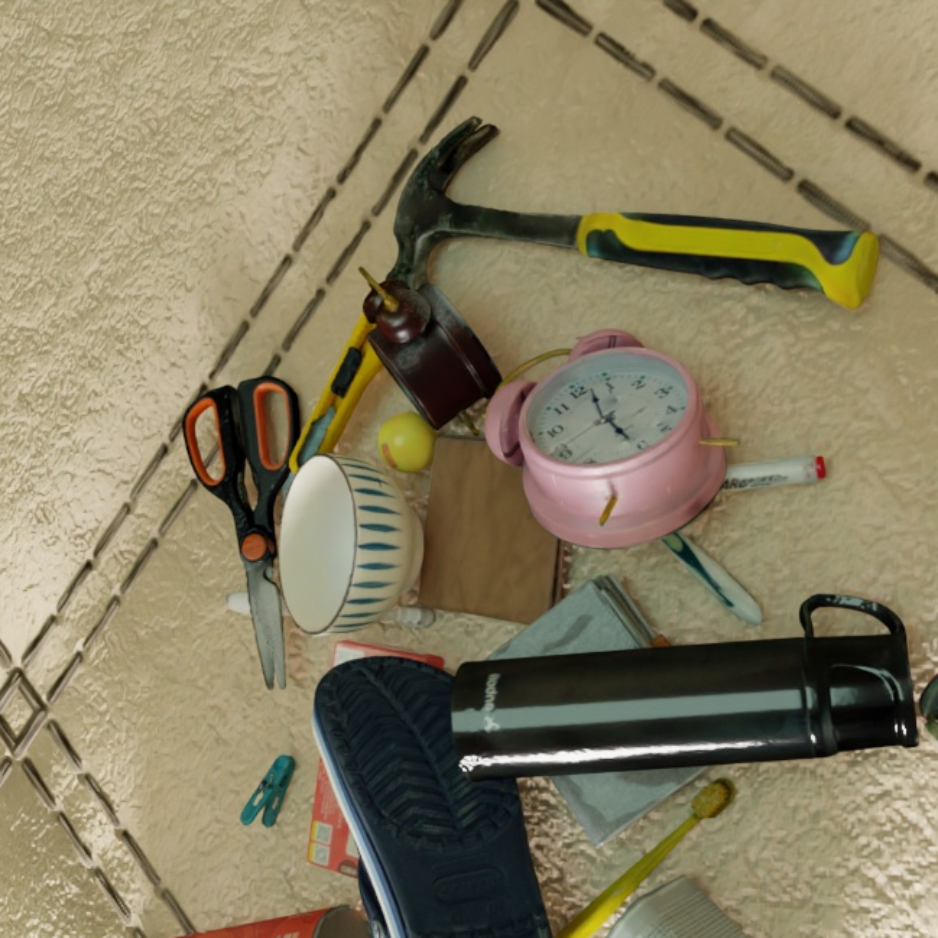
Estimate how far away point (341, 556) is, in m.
0.83
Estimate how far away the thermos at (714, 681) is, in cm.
72.6
